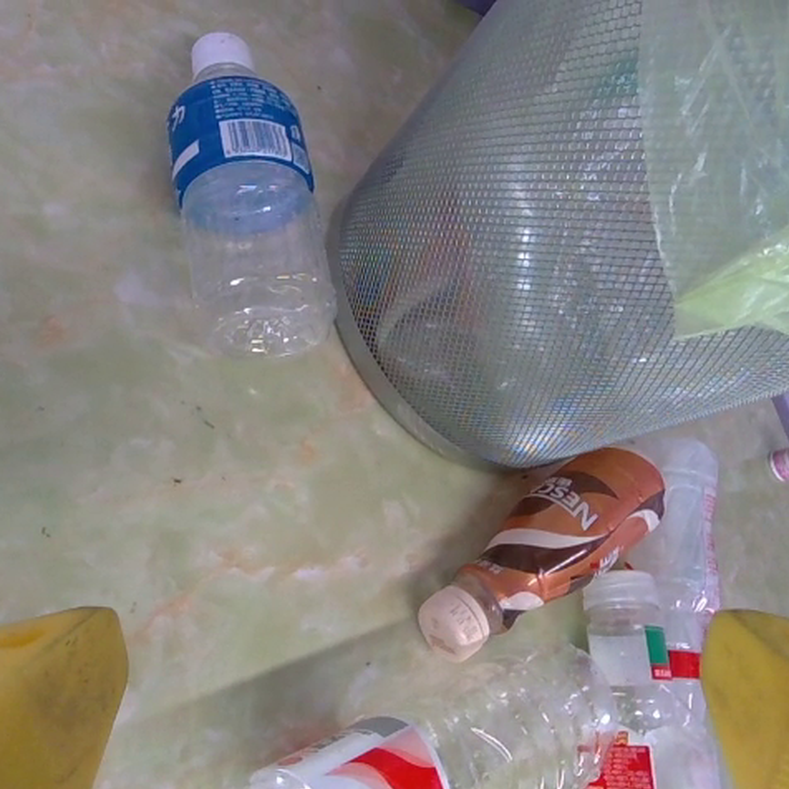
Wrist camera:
<question>Which direction, right or left, would a robot push the brown bottle to get it to the red label seen at x=687, y=667?</question>
<answer>right</answer>
<question>Left or right: which way does the brown bottle travel to reach the blue label seen at x=226, y=120 in this shot?</question>
<answer>left</answer>
<question>Moving forward 40 cm, would the gripper's fingertips stop short of the red label seen at x=687, y=667? Write 1 for yes and 0 for no.</question>
<answer>0</answer>
<question>Which way, up or down in the image, would the red label seen at x=687, y=667 have to slide to end up at the brown bottle?</question>
<answer>up</answer>
